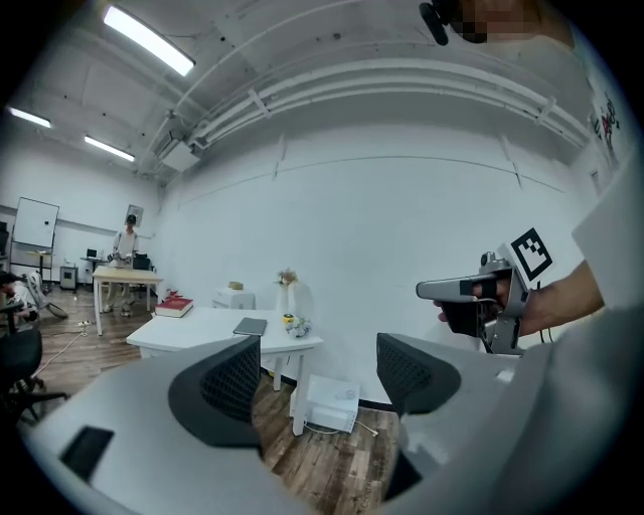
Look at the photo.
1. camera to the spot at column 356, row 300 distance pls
Roughly 45.1 in from the viewpoint.
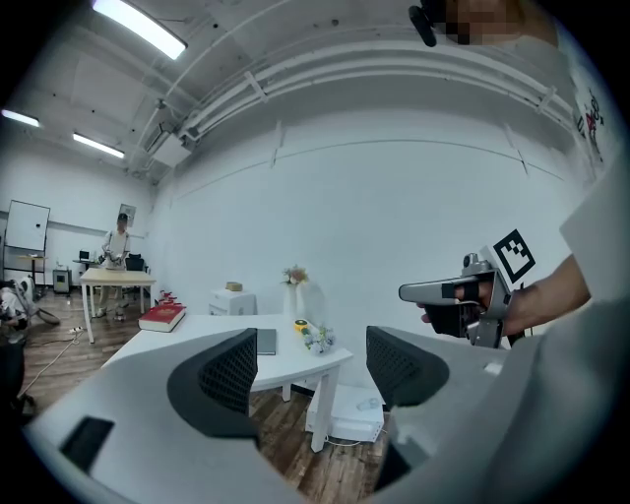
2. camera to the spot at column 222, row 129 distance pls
Roughly 81.1 in from the viewpoint.
